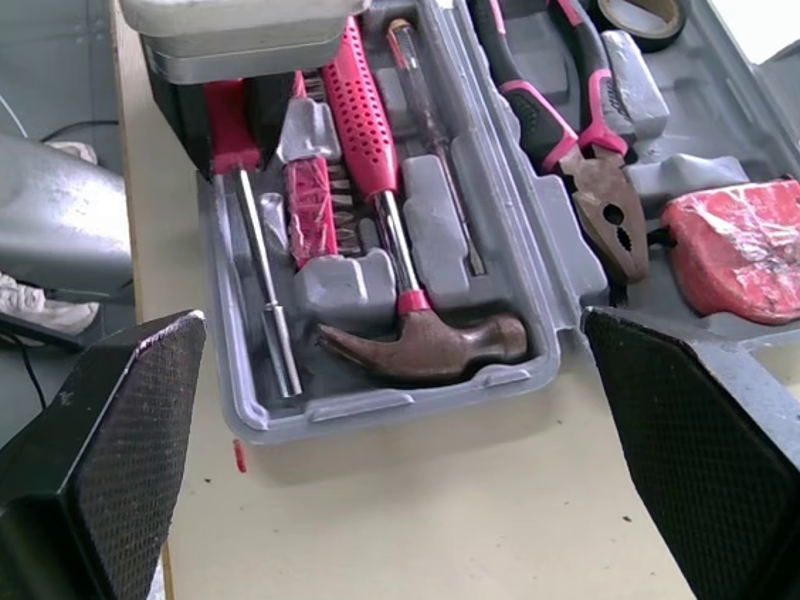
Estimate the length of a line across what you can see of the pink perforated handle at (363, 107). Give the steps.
Physical span ≈ 2.1 cm
Opposite edges: (334, 116), (380, 102)
Apparent span = sqrt((380 - 334)^2 + (116 - 102)^2) = 48 px
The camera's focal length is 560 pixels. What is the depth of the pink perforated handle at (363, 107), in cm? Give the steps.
Depth = focal length * physical span / apparent span = 560 * 2.1 / 48 = 24.5 cm
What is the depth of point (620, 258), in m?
0.211
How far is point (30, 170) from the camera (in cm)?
35.1
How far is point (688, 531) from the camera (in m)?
0.072
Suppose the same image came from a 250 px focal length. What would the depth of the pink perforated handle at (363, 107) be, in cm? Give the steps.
Depth = focal length * physical span / apparent span = 250 * 2.1 / 48 = 10.9 cm
